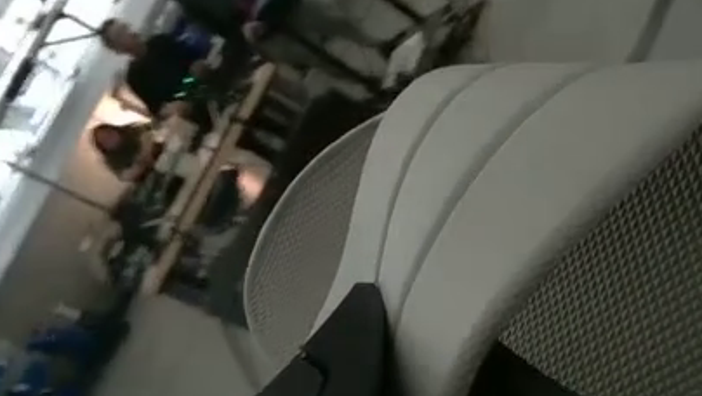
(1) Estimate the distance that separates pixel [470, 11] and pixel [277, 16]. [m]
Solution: Roughly 1.0 metres.
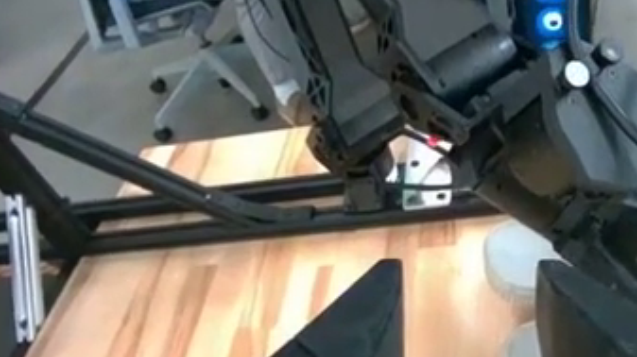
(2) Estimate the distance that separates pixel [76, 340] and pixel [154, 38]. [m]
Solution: Roughly 1.8 metres.
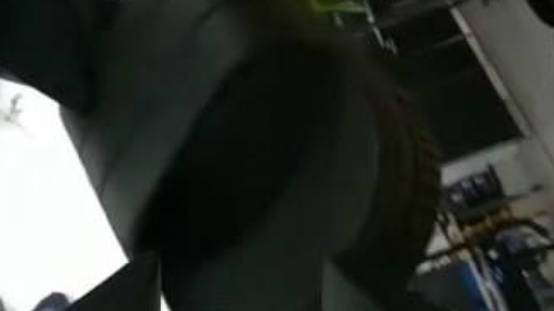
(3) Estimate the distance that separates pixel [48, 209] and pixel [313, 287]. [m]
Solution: Roughly 3.3 metres.
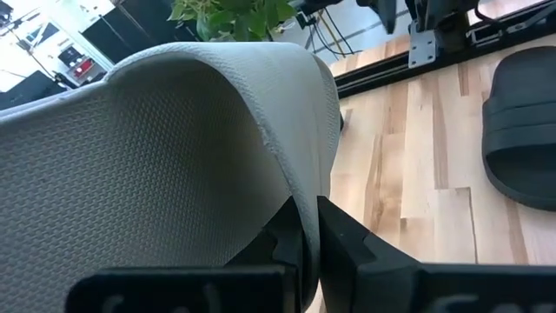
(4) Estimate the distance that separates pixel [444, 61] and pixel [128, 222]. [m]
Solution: Roughly 0.6 metres.
